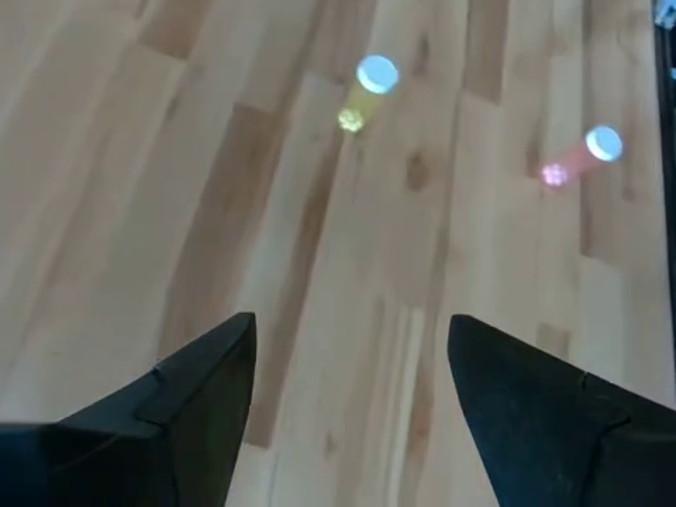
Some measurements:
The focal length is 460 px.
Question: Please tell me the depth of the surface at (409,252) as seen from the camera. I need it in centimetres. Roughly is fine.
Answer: 34

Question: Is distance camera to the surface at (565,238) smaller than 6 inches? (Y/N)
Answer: N

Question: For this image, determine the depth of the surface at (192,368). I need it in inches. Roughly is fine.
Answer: 3

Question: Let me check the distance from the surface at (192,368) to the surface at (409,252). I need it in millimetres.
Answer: 280

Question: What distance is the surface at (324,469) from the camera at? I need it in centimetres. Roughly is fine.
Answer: 28

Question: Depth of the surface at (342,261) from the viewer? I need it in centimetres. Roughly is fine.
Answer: 33

